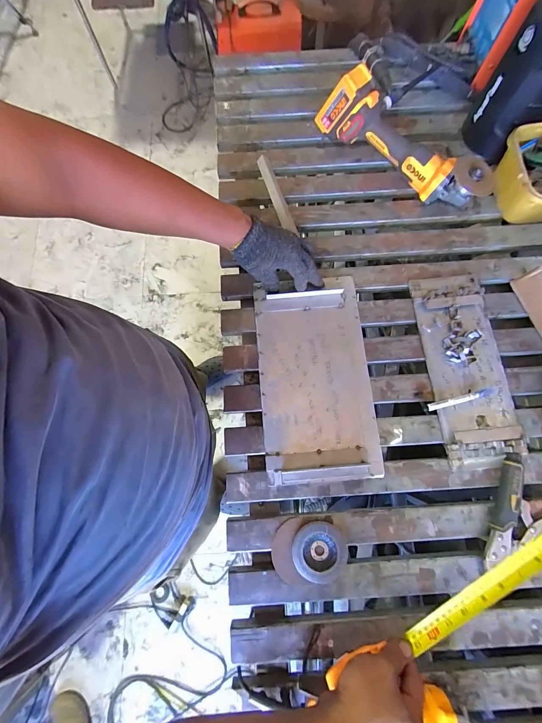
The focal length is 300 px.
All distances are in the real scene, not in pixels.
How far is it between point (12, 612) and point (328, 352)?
19.42 inches

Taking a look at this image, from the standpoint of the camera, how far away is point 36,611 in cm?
22.4

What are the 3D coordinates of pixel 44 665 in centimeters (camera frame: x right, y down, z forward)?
(-80.0, 107.6, 105.4)

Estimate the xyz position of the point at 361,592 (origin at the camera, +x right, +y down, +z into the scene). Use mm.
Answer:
(144, 367, 475)

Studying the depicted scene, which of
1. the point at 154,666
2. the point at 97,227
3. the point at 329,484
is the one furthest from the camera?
the point at 97,227

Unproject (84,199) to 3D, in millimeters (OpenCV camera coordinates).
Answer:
(-213, -184, 340)

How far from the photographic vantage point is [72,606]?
24.9 cm

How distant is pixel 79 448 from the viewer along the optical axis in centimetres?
23.8

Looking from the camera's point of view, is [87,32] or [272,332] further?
[87,32]

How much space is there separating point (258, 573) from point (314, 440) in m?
0.231

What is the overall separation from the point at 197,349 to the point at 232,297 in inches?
36.27

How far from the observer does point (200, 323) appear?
1.493m

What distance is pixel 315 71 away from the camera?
709 mm

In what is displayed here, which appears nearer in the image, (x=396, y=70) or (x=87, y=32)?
(x=396, y=70)

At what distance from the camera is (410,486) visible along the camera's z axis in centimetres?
50.5

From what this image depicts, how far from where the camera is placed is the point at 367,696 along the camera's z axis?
1.015 feet

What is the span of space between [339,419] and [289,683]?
15.74 inches

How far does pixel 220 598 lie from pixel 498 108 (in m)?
1.715

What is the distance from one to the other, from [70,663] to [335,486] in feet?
4.774

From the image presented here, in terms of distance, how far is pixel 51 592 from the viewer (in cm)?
22.8

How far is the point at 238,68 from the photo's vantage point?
0.713m

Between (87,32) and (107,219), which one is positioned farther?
(87,32)

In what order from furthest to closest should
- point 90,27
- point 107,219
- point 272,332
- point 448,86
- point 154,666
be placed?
point 90,27 → point 154,666 → point 448,86 → point 272,332 → point 107,219
